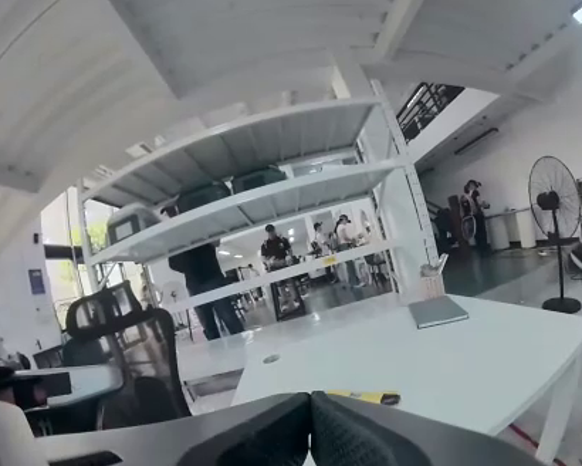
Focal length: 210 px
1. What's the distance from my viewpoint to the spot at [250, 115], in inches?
49.8 inches or so.
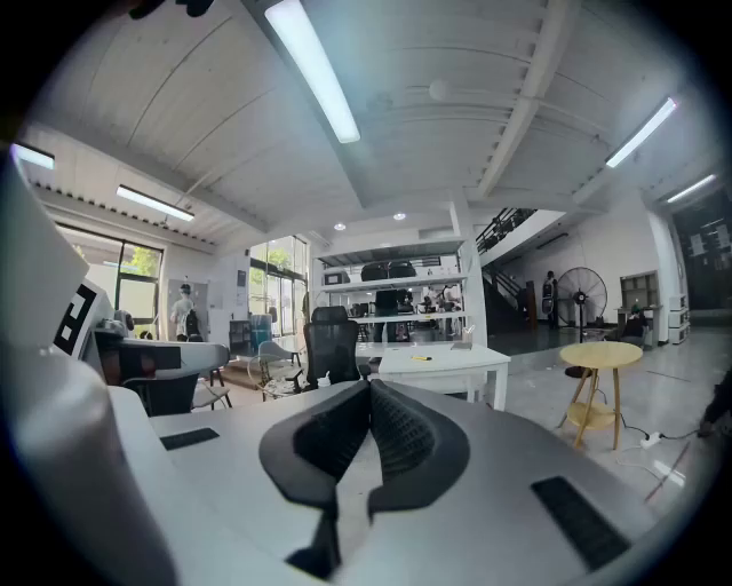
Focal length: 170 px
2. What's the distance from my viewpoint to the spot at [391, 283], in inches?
81.6 inches or so.
